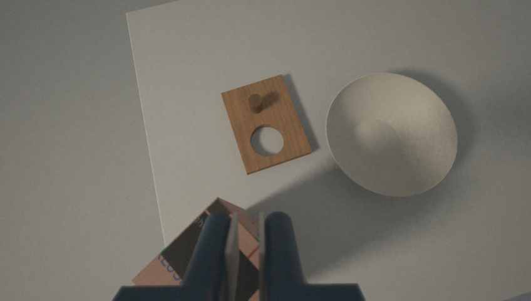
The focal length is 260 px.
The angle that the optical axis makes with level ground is 75°.
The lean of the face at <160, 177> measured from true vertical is 90°.
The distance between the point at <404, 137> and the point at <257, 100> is 19.3 centimeters.
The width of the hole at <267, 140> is 4.3 centimeters.
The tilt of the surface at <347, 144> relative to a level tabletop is 37°.
